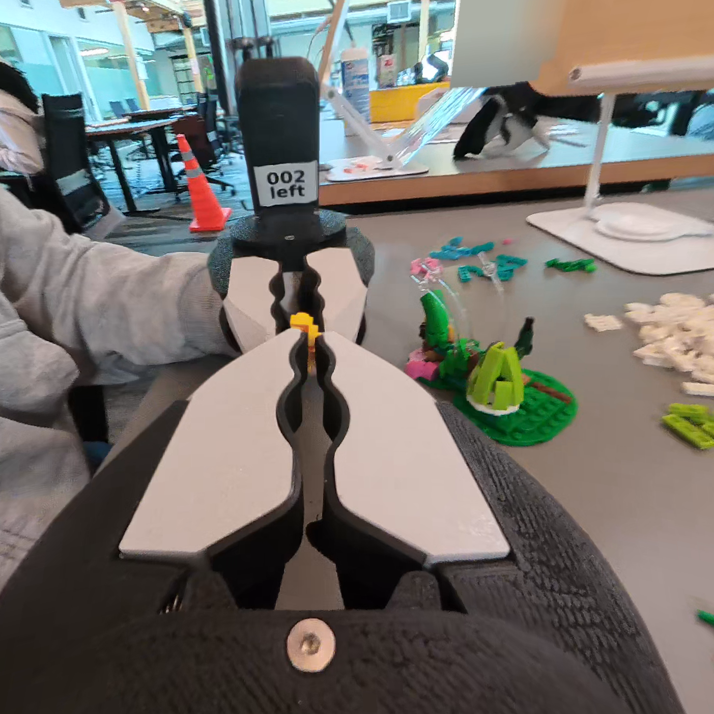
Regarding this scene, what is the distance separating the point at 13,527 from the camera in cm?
23.6

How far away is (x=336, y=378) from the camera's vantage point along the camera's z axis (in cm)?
10.3

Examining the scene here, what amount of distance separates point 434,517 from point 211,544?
0.037 m

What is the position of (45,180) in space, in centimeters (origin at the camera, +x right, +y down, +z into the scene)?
(-165.3, -92.9, 199.7)

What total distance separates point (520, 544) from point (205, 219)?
347.9cm

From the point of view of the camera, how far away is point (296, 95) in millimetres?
214

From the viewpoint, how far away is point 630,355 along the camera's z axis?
1.046ft

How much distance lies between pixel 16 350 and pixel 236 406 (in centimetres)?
26.4

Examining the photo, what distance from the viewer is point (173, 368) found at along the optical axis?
32.9cm

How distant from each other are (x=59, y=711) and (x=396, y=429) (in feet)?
0.218

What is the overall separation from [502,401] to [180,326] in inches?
9.76

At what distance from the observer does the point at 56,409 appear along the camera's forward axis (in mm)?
302

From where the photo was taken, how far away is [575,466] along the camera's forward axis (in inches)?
9.23

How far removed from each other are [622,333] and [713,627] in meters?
0.224

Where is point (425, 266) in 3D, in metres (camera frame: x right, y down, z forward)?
(0.071, -0.100, 0.465)

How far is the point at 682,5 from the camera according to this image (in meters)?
0.425

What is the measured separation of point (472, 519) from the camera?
7.2 centimetres

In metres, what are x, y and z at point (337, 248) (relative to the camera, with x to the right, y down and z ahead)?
(-0.013, -0.062, 0.233)
